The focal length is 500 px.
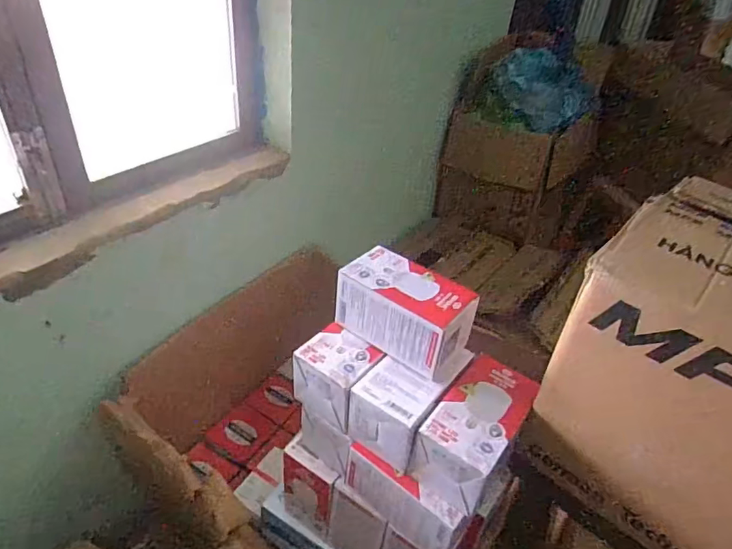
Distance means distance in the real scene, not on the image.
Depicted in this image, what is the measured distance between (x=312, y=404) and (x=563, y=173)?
1.263 metres

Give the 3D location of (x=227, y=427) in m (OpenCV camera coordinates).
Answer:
(-0.321, 0.355, 1.164)

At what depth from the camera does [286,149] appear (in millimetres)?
1053

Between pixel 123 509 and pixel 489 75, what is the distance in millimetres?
1574

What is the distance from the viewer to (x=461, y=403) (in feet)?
1.838

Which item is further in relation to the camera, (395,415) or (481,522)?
(481,522)

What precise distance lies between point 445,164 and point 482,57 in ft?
1.201

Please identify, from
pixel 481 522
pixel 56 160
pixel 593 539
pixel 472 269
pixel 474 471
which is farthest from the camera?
pixel 472 269

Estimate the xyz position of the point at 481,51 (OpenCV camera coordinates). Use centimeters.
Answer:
(38.9, -74.9, 168.6)

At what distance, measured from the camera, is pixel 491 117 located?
1.680 meters

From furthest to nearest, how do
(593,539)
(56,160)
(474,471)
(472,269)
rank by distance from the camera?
(472,269), (56,160), (593,539), (474,471)

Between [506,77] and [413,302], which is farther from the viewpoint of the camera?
[506,77]

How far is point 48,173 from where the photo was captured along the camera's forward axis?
2.420 feet

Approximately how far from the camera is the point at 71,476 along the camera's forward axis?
844 millimetres

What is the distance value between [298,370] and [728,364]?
1.416 feet

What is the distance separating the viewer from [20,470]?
30.88 inches

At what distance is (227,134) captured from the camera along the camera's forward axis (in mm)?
1034

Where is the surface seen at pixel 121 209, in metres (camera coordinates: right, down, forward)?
(-0.390, -0.103, 0.799)

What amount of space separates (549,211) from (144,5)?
3.994 feet

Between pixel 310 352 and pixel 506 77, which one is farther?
pixel 506 77

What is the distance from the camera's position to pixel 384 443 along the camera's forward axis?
0.571 metres

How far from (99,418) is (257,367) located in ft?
1.278

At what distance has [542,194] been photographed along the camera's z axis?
1.580 m
